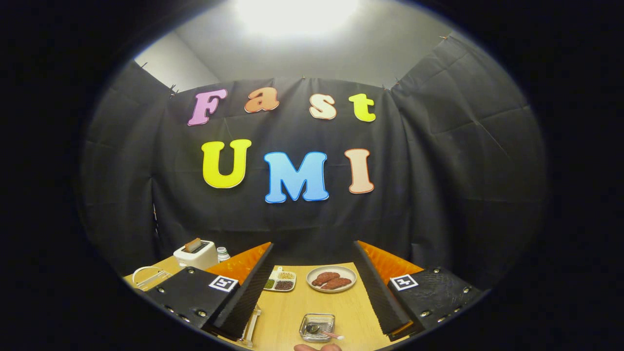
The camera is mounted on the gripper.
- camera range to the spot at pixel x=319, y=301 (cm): 38.5
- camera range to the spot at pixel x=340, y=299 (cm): 38.7
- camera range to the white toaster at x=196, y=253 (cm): 39.6
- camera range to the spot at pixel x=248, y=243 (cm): 72.9
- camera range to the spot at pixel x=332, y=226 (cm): 82.5
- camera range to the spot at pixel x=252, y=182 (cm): 75.9
